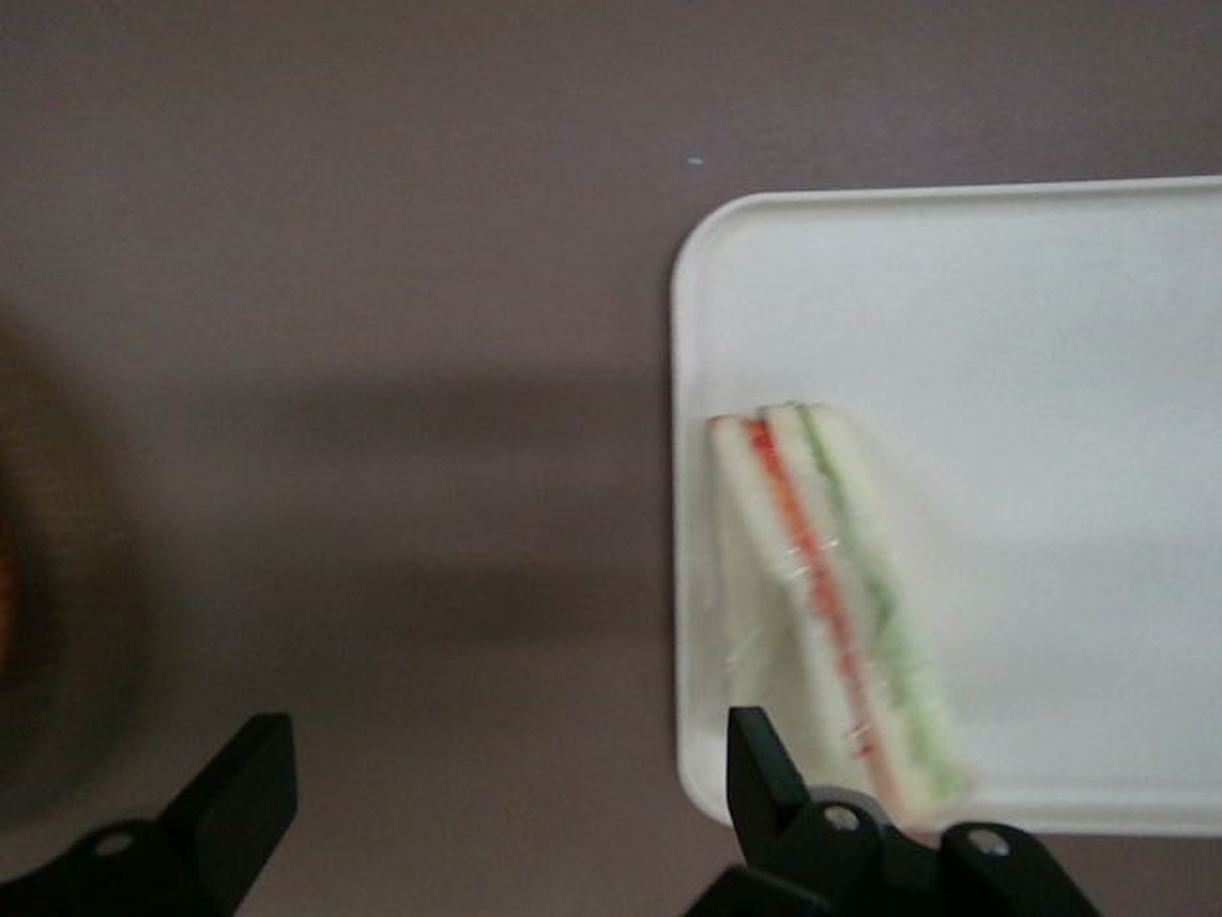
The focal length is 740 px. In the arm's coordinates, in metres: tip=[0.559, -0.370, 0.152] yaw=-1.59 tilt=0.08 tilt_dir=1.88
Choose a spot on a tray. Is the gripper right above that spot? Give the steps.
Tray: pixel (1016, 339)
Spot straight below the gripper: (612, 525)
Gap right in the image ≈ 0.156 m
Gap up in the image ≈ 0.076 m
Image right, in the arm's axes = (cos(yaw), sin(yaw)) = (cos(-1.59), sin(-1.59)) = (-0.019, -1.000)
Image up, in the arm's axes = (-sin(yaw), cos(yaw)) = (1.000, -0.019)
Move = gap right · image right + gap up · image up = 0.156 · (-0.019, -1.000) + 0.076 · (1.000, -0.019) = (0.073, -0.157) m
Target = tip + move = (0.559, -0.370) + (0.073, -0.157) = (0.632, -0.527) m
Length of the move = √(0.073² + (-0.157)²) = 0.173 m
Lined up (within 0.02 m)? 0.173 ≥ 0.02, so no
